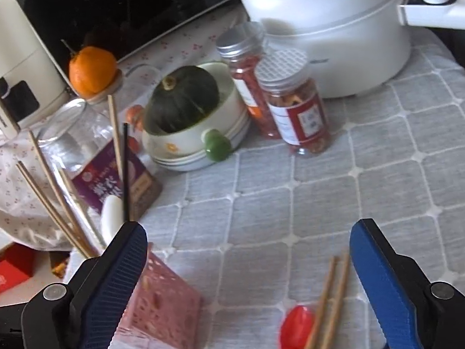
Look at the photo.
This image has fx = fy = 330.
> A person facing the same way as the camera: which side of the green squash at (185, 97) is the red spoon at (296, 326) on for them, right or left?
right
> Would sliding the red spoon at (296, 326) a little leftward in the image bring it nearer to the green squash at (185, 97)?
yes
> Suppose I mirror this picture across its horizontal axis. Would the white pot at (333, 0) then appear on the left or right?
right
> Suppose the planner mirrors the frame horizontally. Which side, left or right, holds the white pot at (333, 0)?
left
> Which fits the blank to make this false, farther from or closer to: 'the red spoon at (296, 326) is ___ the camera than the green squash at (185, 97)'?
farther from
